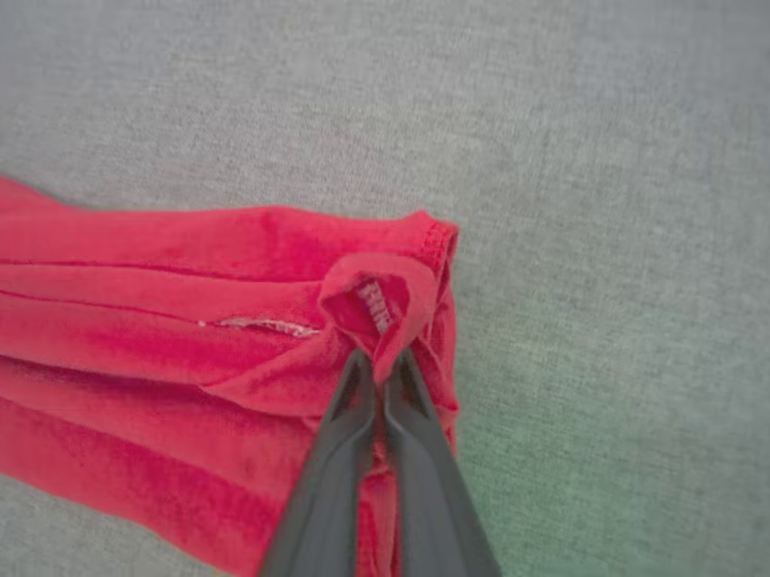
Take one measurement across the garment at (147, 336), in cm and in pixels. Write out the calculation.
Physical size ≈ 10.4 cm
Edge pixels: (123, 517), (165, 213)
Apparent size = √((165 − 123)² + (517 − 213)²) = 307 px
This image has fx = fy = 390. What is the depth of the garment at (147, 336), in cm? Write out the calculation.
Distance from the camera = focal length × physical size ÷ apparent size = 390 × 10.4 ÷ 307 = 13.2 cm
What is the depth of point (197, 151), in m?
0.153
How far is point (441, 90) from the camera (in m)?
0.150
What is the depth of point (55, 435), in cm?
13.5
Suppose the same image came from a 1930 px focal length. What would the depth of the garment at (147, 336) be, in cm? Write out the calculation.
Distance from the camera = focal length × physical size ÷ apparent size = 1930 × 10.4 ÷ 307 = 65.4 cm
